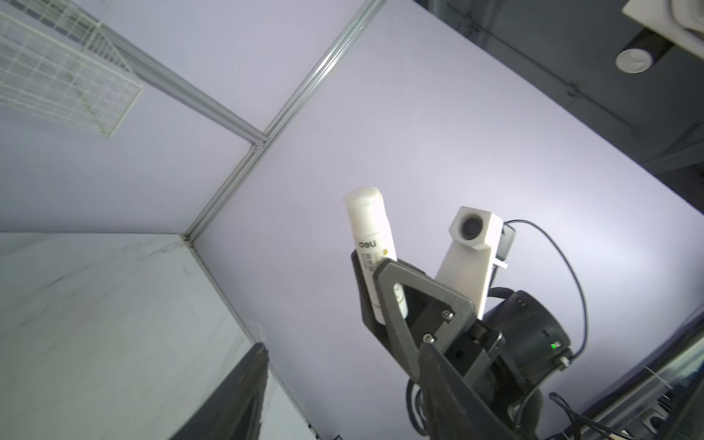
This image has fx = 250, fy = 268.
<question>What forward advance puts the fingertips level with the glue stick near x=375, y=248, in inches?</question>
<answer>~2.9 inches.</answer>
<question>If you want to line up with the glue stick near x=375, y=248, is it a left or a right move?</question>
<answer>Right.</answer>
